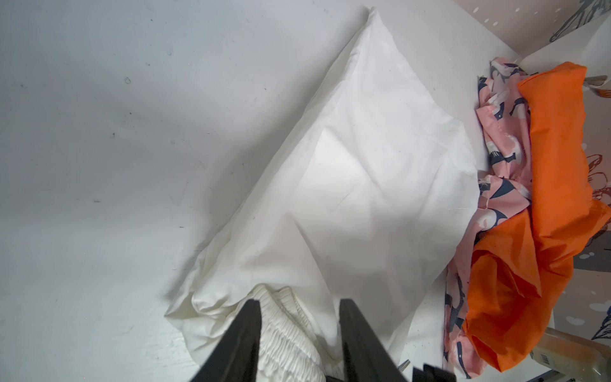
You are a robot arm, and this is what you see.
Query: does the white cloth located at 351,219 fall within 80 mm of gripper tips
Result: no
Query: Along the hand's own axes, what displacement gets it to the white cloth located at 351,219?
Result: 62 mm to the right, 70 mm down, 165 mm forward
